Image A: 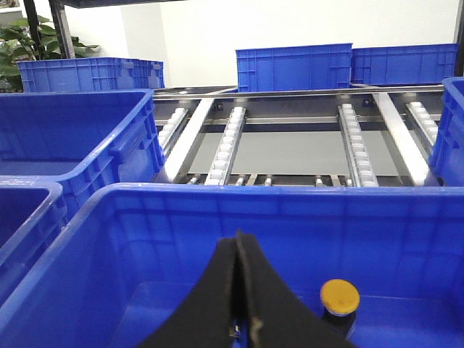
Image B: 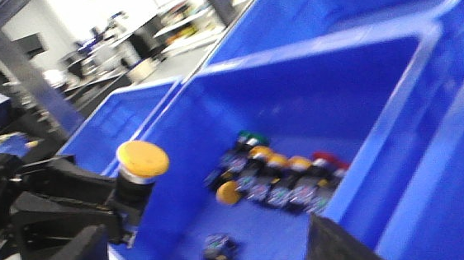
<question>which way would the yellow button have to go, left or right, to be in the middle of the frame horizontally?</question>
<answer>right</answer>
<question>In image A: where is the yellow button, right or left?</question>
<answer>right</answer>
